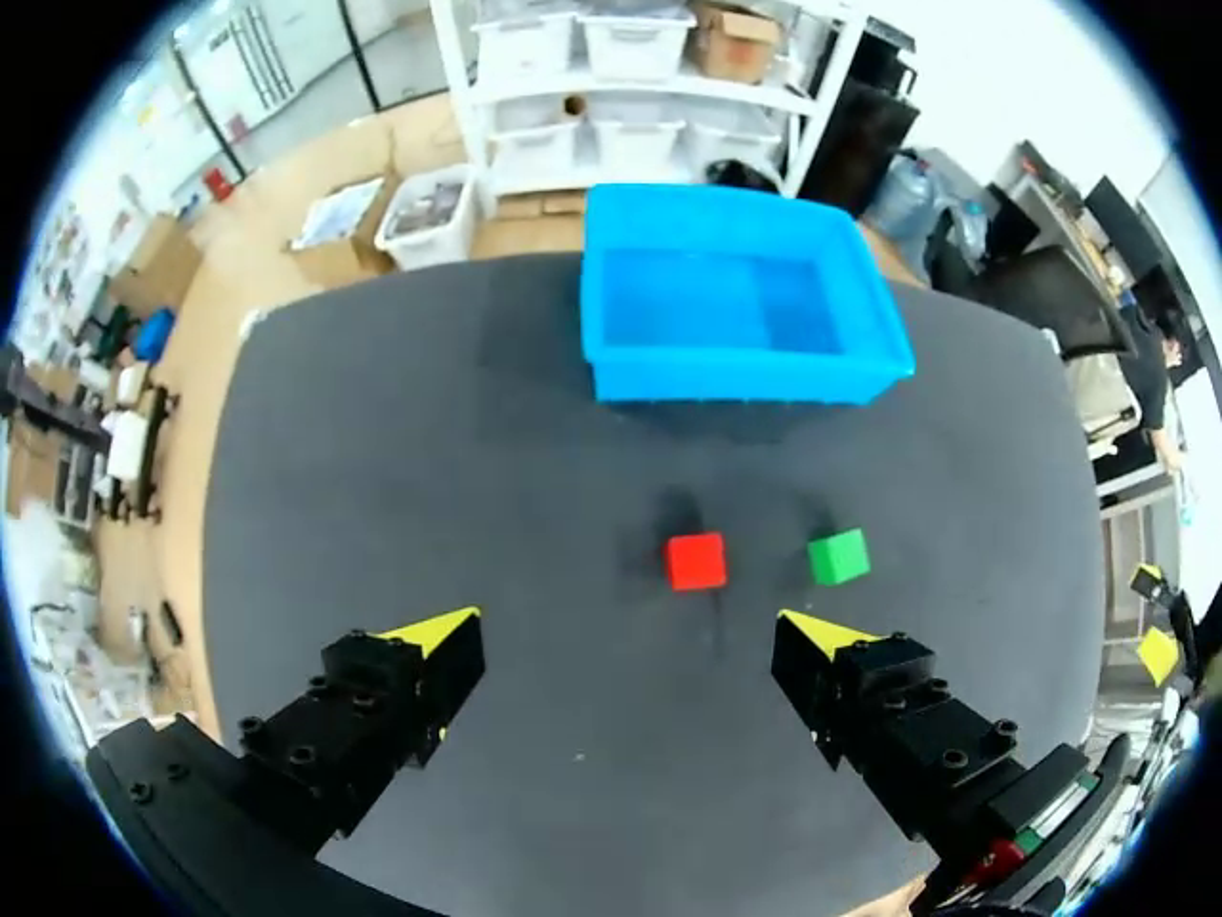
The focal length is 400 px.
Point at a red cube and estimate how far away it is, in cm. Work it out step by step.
Position in the image: (697, 558)
Opposite edges: (666, 565), (725, 559)
Span in pixels = √((725 − 666)² + (565 − 559)²) = 59 px
Physical span ≈ 3.5 cm
Distance = focal length × physical span ÷ span in pixels = 400 × 3.5 ÷ 59 = 23.7 cm
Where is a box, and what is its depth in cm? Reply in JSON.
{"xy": [736, 356], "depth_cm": 21.9}
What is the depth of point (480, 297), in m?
0.304
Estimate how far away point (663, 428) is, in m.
0.278
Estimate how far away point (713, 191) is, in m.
0.259
